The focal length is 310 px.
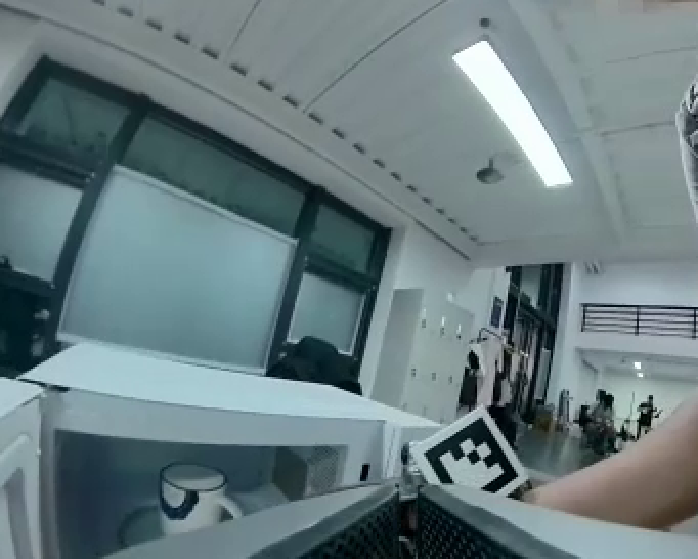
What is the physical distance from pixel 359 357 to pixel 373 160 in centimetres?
192.5

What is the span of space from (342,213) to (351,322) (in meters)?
1.109

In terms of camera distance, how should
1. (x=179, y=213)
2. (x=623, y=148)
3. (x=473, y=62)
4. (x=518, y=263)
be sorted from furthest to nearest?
(x=518, y=263) → (x=179, y=213) → (x=623, y=148) → (x=473, y=62)

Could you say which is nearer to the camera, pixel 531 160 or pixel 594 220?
pixel 531 160

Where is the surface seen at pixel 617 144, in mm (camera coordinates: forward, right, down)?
(1679, 1790, -1051)

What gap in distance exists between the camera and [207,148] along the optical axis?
2.620 m

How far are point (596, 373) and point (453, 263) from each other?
2975mm

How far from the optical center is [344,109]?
2.422m

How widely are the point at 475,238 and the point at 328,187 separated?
1953mm

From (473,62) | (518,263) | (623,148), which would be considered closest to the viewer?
(473,62)

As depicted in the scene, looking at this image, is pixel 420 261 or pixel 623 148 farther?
pixel 420 261

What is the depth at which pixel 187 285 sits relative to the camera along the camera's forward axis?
7.930 ft

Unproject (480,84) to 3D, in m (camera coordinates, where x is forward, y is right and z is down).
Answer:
(1.429, 0.613, -1.019)

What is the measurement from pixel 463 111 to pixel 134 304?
2691mm

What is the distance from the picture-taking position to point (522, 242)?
334.2 cm

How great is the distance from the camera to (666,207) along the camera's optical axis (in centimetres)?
189.9

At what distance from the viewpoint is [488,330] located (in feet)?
12.331

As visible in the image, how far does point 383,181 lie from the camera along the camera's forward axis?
3.043 meters

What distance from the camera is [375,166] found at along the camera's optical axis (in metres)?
2.985

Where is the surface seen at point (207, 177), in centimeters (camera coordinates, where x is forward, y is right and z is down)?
(261.5, -118.0, -86.6)

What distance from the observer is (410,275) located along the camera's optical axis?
129.15 inches

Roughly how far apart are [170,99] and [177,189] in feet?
2.272

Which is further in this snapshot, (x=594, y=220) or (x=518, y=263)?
(x=518, y=263)
